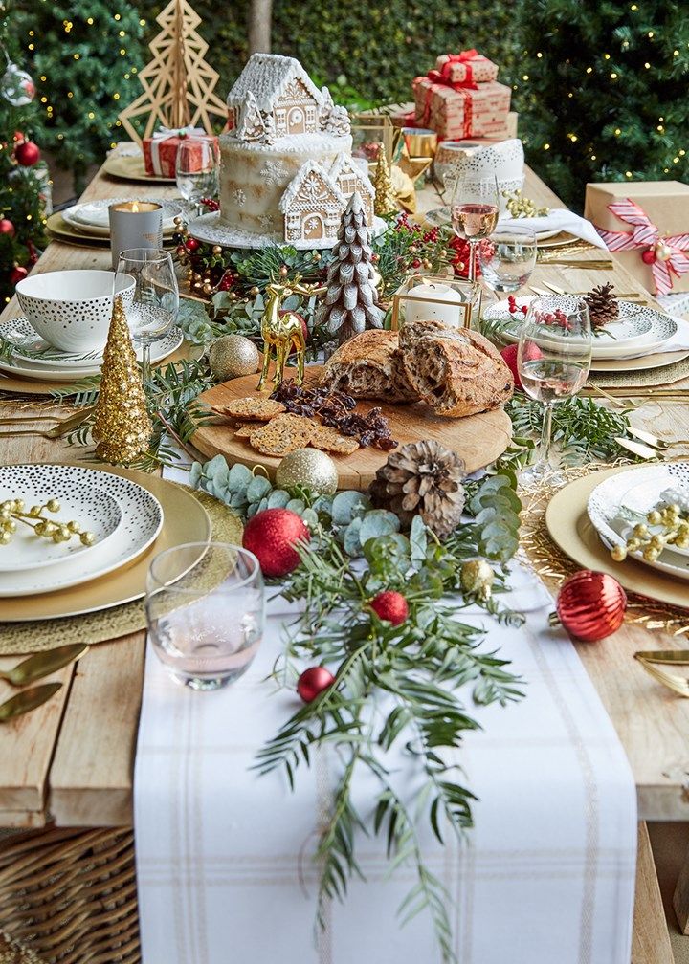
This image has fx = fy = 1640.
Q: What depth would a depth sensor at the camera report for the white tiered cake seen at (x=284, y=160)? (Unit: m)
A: Roughly 2.49 meters.
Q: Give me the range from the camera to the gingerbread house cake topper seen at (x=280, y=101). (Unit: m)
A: Roughly 2.49 meters.
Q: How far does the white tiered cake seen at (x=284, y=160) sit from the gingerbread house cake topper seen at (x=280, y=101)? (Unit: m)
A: Roughly 0.09 meters.
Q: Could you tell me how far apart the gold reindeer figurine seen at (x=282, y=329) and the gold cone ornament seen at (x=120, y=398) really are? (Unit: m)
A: Roughly 0.25 meters.
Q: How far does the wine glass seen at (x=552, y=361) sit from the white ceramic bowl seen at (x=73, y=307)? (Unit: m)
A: Roughly 0.68 meters.
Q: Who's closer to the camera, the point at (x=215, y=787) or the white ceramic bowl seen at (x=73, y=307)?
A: The point at (x=215, y=787).
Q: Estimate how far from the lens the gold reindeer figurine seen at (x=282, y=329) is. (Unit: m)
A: Roughly 2.09 meters.
